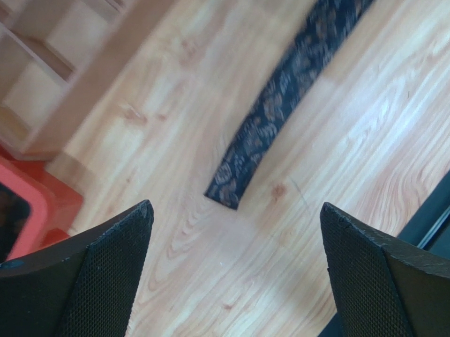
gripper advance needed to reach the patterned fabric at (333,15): 213 millimeters.
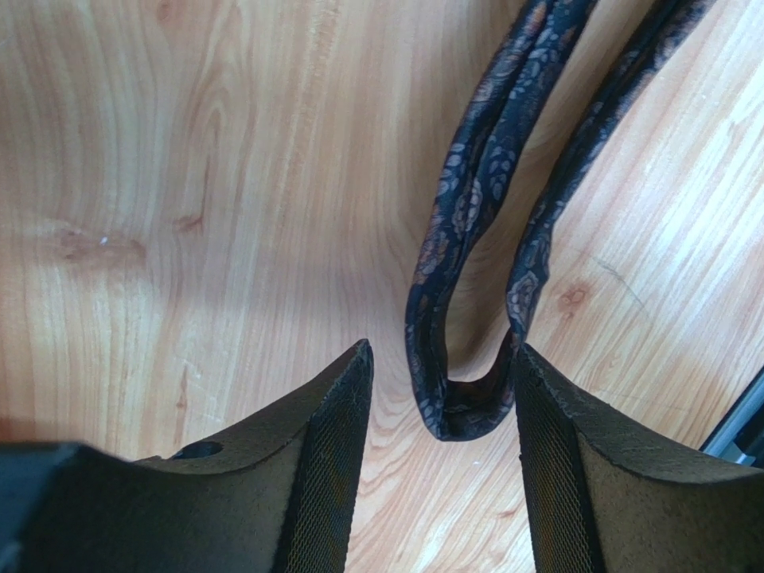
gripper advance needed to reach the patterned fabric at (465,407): 11 millimeters.
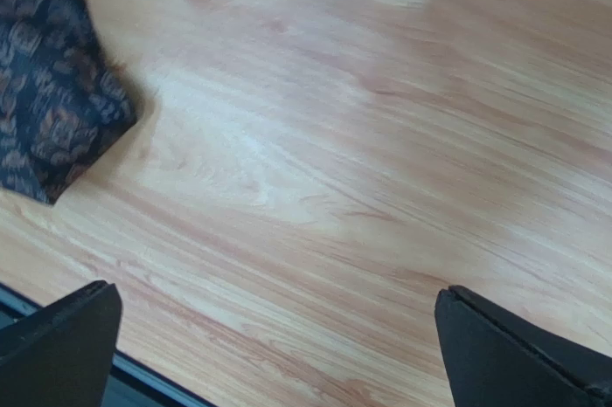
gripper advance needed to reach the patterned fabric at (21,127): 198 millimeters.
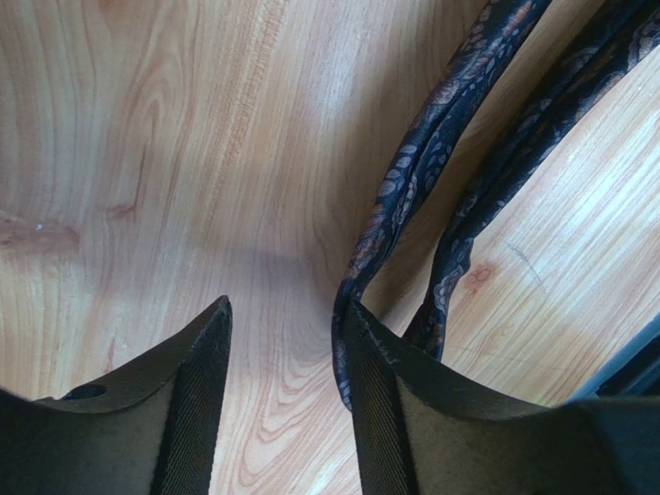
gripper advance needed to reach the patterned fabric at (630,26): 49 millimeters.
